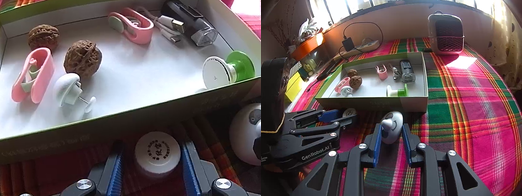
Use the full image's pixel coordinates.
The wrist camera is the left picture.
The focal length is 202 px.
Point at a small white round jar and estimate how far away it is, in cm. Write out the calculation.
Pixel: (157, 156)
Endpoints: (146, 133), (167, 174)
Apparent size = √((167 − 146)² + (174 − 133)²) = 46 px
True size ≈ 2.7 cm
Depth = focal length × true size ÷ apparent size = 202 × 2.7 ÷ 46 = 11.9 cm
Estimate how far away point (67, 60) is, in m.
0.139
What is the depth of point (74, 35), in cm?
18.8
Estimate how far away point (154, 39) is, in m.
0.196
